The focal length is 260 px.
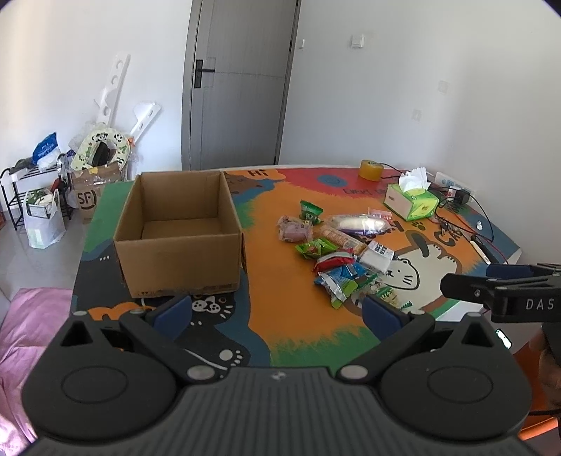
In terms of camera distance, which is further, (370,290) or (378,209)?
(378,209)

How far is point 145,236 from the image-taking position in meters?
0.414

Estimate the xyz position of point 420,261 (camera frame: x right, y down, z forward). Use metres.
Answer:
(0.292, 0.056, 0.475)

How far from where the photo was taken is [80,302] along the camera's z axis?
11.21 inches

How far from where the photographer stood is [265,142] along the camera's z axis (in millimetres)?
2252

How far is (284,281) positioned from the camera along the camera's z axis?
1.280 feet

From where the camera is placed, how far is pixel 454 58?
2.363 ft

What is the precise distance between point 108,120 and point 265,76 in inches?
51.05

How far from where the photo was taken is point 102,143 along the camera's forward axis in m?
1.344

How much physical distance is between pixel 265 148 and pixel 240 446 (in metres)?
2.398

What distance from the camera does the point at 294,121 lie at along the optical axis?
2.012m

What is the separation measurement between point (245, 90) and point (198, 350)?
6.875 ft

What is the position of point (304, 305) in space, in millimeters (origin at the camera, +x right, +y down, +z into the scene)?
(36, 99, 355)

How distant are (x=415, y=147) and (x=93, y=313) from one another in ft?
4.246

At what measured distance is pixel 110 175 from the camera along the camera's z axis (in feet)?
4.882

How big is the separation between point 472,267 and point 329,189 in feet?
1.423

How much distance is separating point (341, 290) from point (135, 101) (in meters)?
1.976

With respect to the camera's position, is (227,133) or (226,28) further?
(227,133)

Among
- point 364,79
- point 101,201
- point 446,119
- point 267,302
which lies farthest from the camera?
point 364,79

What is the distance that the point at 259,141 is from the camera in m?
2.221

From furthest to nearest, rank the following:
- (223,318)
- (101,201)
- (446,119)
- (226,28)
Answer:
(226,28) → (446,119) → (101,201) → (223,318)

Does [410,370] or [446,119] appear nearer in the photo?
[410,370]

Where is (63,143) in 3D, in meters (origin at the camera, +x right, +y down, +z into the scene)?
(-1.673, -0.711, 1.420)
